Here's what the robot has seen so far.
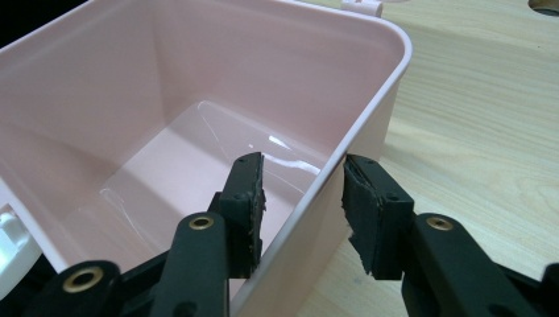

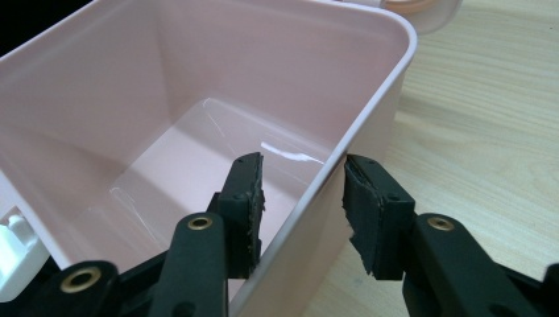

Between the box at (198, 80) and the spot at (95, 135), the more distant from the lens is the box at (198, 80).
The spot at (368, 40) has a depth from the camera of 6.3 inches.
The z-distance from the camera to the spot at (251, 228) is 2.8 inches.
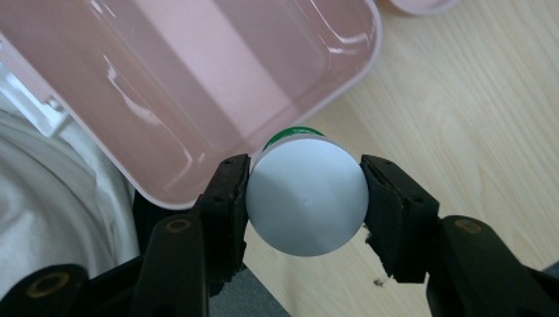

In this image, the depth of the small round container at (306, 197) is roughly 3.0 inches.
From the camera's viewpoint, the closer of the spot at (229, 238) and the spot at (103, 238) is the spot at (229, 238).
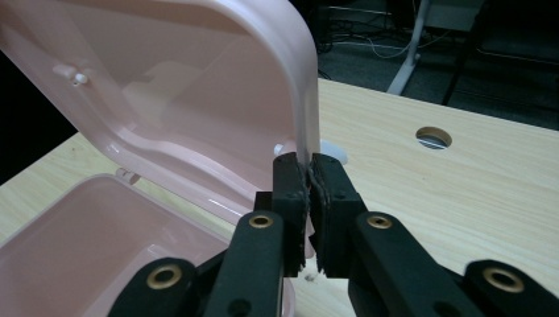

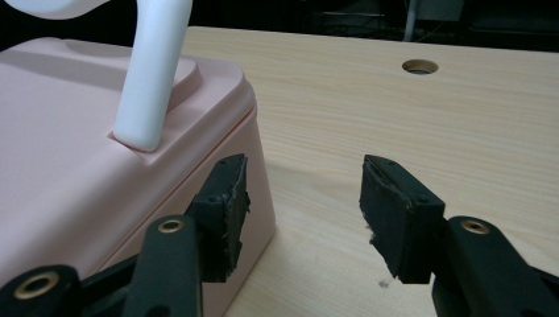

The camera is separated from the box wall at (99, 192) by 4.0 inches.
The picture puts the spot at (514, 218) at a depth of 9.0 inches.
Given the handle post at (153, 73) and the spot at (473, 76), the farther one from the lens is the spot at (473, 76).
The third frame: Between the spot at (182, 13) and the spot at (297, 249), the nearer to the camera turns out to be the spot at (297, 249).
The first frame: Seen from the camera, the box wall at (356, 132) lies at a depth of 3.7 inches.
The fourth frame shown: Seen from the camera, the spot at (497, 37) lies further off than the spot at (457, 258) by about 27.7 inches.
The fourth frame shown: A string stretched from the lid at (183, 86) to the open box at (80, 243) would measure 8.0 inches.
